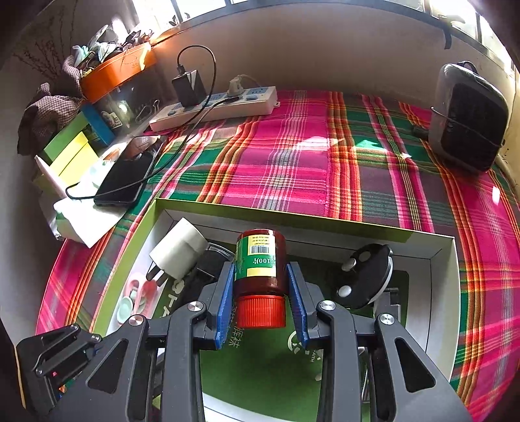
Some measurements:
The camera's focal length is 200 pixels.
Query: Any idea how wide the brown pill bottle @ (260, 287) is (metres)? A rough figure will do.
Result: Roughly 0.03 metres
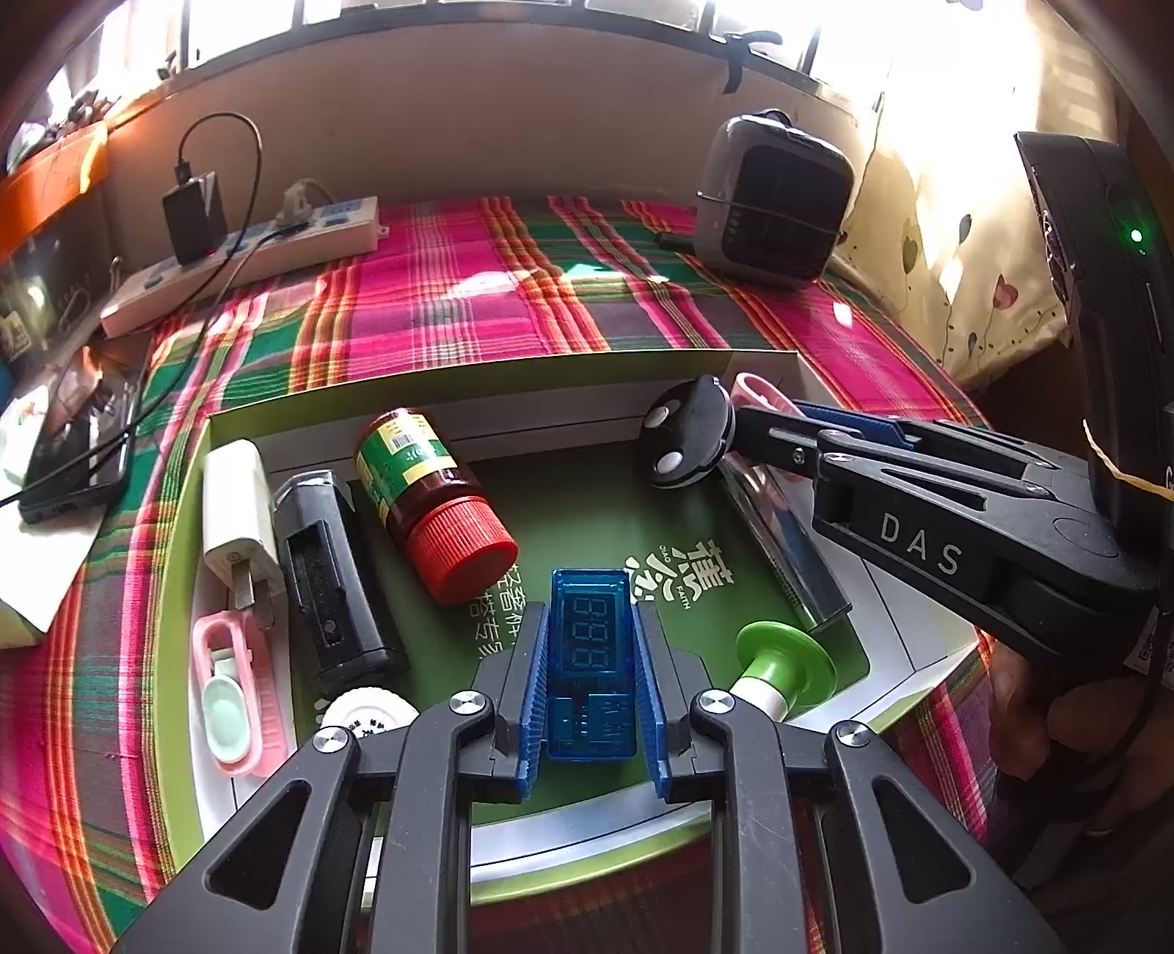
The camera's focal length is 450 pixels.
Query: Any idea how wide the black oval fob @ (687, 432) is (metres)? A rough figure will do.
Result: Roughly 0.04 metres
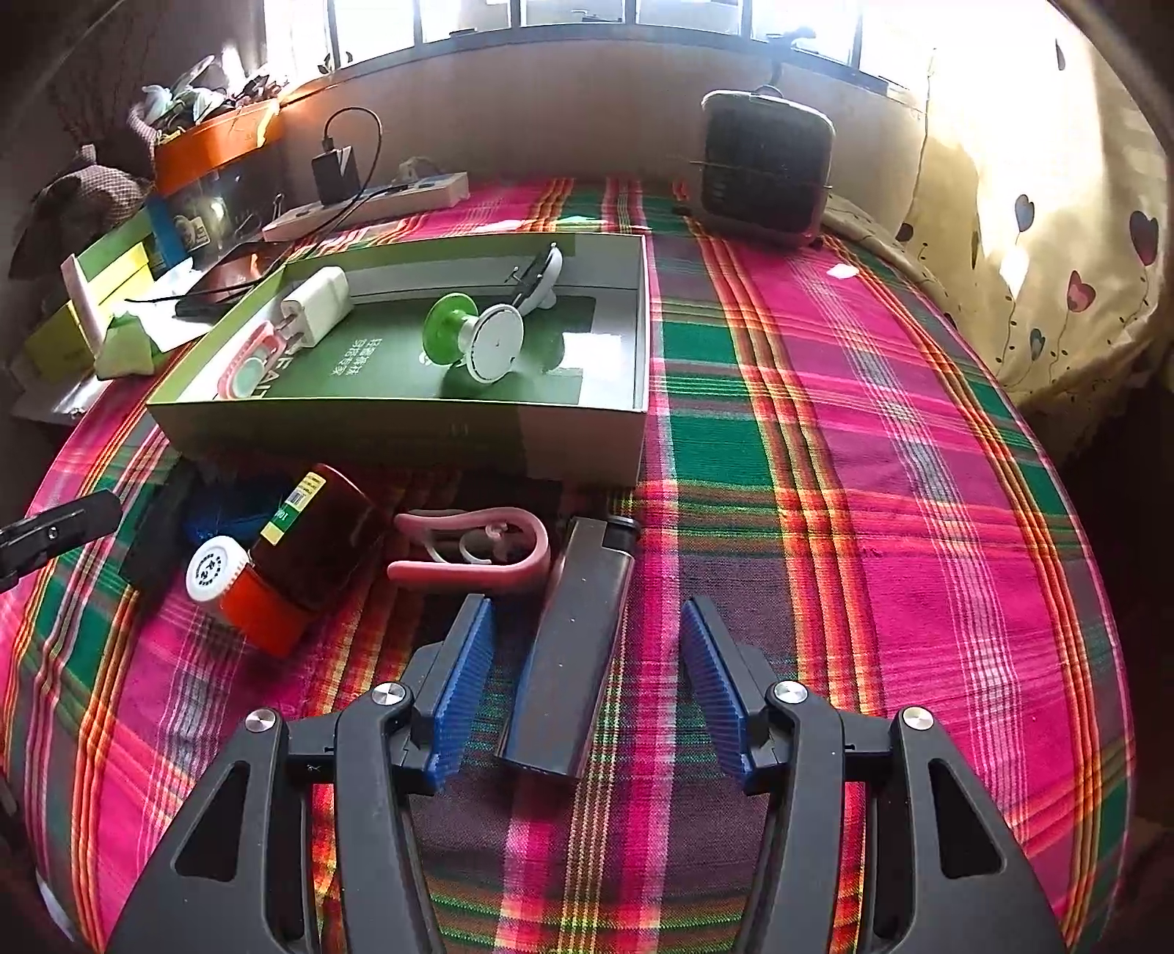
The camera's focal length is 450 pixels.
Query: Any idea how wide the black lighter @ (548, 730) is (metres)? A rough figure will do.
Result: Roughly 0.02 metres
